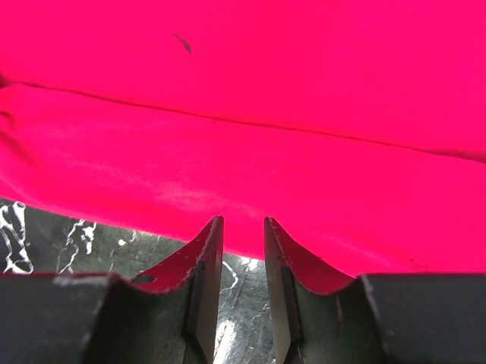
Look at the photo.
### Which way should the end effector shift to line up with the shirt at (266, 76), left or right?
right

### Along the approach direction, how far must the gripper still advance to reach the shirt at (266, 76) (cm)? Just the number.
11.8

